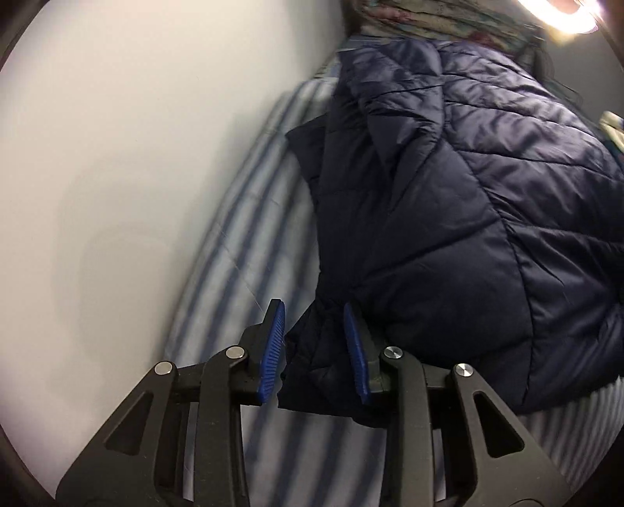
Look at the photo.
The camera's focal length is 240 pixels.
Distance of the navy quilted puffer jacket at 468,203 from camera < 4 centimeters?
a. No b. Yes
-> a. No
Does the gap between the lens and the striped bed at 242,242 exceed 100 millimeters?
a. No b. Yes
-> b. Yes
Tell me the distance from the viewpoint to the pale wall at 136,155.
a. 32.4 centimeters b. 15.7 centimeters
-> b. 15.7 centimeters
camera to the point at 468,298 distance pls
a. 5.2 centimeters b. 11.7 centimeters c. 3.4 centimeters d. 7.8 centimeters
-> d. 7.8 centimeters
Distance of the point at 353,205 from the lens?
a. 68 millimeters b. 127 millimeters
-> b. 127 millimeters
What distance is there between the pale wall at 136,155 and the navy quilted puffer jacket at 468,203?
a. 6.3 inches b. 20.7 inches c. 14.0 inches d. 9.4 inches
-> d. 9.4 inches
